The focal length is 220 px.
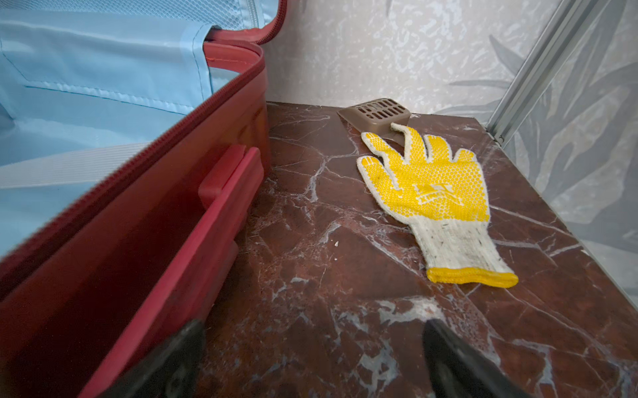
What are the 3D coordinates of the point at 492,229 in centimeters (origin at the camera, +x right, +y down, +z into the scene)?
(19.1, 2.8, 23.6)

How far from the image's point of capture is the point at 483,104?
0.41 metres

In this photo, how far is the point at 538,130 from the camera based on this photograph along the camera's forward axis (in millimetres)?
360

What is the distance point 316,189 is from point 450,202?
14.7 cm

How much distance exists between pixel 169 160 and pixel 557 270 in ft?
1.05

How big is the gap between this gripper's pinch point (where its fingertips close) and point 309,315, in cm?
8.4

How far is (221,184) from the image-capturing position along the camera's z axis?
0.401 ft

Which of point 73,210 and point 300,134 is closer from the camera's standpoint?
point 73,210

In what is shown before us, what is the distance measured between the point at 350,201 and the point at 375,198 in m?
0.03

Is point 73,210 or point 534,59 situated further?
point 534,59

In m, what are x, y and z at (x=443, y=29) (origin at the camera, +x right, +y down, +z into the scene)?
(0.202, -0.246, 0.344)

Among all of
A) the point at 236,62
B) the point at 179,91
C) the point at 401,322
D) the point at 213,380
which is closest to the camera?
the point at 213,380

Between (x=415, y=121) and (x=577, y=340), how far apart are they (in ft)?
1.02

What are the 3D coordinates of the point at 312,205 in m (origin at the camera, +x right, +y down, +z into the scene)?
(0.001, 0.005, 0.248)

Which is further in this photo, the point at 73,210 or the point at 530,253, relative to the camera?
the point at 530,253

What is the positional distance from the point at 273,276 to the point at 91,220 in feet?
0.44

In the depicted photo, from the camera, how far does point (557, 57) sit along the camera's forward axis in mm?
326

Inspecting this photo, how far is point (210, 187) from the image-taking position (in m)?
0.12

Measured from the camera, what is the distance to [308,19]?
35.2 cm

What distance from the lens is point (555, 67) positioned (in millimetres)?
332

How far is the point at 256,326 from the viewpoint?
0.17 m

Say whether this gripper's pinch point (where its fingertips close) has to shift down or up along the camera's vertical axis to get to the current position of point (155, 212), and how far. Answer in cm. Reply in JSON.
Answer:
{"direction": "up", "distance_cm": 4.6}

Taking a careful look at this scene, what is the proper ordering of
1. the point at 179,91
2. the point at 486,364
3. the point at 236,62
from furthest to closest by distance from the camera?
the point at 179,91 → the point at 236,62 → the point at 486,364

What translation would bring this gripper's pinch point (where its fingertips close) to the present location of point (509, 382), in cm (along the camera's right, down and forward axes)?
(5.4, -0.4, -3.3)

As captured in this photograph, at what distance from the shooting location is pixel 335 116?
38.7cm

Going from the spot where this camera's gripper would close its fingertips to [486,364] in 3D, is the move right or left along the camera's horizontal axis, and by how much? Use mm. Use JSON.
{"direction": "right", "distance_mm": 52}

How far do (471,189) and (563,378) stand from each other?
0.16 m
